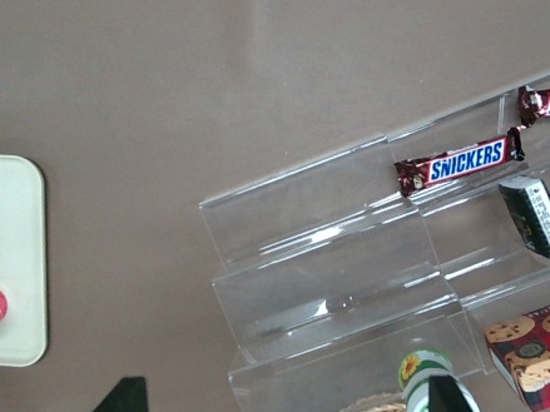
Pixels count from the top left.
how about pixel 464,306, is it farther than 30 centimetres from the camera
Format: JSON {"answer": true}
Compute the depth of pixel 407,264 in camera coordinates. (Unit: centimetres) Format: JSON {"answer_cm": 48.8}
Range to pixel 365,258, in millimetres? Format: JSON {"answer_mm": 512}
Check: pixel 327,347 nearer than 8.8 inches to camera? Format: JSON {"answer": false}
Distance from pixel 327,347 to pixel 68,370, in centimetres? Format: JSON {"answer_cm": 33.1}
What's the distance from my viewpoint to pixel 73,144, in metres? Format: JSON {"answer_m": 0.608}
